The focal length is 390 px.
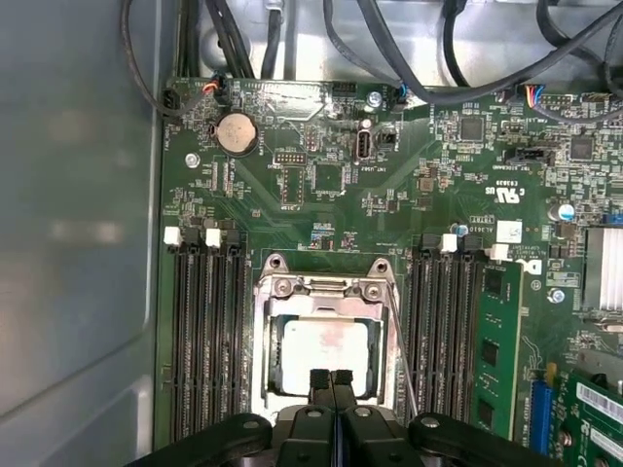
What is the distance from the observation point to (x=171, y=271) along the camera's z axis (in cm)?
20.5

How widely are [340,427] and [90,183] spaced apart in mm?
125

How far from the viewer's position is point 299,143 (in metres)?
0.203

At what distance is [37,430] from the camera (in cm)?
12.3

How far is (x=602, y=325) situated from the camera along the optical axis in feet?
0.660

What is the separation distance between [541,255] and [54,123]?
22.5cm

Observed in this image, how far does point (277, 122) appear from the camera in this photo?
20.3 centimetres

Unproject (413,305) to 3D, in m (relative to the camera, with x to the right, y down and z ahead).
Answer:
(0.053, 0.035, 0.198)

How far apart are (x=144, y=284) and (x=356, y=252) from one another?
110 mm

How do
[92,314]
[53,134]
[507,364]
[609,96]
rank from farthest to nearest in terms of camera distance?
[609,96]
[507,364]
[92,314]
[53,134]

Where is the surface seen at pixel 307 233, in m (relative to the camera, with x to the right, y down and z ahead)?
(-0.001, -0.002, 0.204)

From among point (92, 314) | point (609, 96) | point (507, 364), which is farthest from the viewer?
point (609, 96)

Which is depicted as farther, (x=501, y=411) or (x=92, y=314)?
(x=501, y=411)

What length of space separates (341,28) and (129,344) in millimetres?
200

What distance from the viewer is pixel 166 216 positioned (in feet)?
0.673

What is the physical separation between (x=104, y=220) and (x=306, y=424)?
114mm

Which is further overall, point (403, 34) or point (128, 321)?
point (403, 34)

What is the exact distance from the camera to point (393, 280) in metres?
0.202

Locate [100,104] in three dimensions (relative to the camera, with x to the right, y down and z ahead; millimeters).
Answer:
(-82, -52, 151)

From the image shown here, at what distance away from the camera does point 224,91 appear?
7.53 inches

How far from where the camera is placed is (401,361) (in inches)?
7.99

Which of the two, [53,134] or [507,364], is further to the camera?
[507,364]

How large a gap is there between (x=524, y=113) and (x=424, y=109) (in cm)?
5.2
